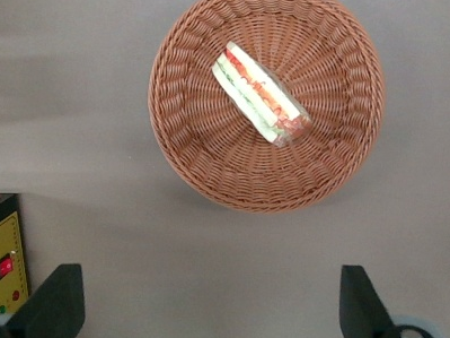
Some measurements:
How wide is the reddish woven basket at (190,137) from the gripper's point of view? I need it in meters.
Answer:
I'd put it at 0.291 m.
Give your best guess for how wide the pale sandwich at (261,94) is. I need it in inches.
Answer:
I'd say 2.1 in.
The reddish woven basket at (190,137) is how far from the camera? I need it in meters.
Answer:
The depth is 0.592 m.
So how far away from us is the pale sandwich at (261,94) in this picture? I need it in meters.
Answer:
Around 0.494 m.
